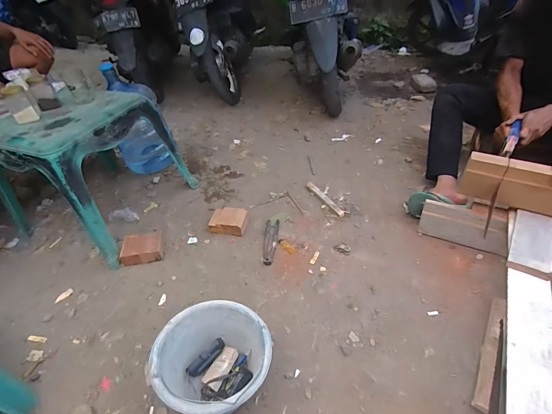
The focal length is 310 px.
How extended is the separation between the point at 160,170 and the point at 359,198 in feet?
2.995

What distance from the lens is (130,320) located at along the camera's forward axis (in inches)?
36.14

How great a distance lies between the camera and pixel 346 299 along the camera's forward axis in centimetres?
92.8

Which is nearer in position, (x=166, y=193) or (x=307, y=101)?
(x=166, y=193)

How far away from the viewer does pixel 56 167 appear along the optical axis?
87.4 cm

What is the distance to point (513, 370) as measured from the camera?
2.071 feet

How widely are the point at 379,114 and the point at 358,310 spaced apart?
3.823 feet

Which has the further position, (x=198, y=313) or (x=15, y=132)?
(x=15, y=132)

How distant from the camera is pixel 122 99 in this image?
1.058 meters

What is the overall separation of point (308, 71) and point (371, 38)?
3.834 ft

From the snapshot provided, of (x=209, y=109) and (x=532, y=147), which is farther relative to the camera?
(x=209, y=109)

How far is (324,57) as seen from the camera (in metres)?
1.367

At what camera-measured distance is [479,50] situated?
143.9 centimetres

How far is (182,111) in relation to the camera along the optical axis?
6.392ft

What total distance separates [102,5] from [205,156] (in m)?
0.944

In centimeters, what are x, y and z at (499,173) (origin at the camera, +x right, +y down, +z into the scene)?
(61.9, -9.2, 86.8)

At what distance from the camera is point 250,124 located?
1.712 metres

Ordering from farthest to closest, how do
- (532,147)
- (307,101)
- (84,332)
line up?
(307,101), (532,147), (84,332)

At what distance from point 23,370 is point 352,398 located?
85.5 cm

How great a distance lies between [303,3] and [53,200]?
140.3 cm

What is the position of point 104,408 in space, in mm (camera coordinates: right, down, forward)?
(-411, 484, 754)

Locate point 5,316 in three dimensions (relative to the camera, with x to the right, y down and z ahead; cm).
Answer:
(-83.0, 33.7, 96.4)

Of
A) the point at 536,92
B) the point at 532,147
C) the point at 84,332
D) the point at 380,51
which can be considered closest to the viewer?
the point at 84,332
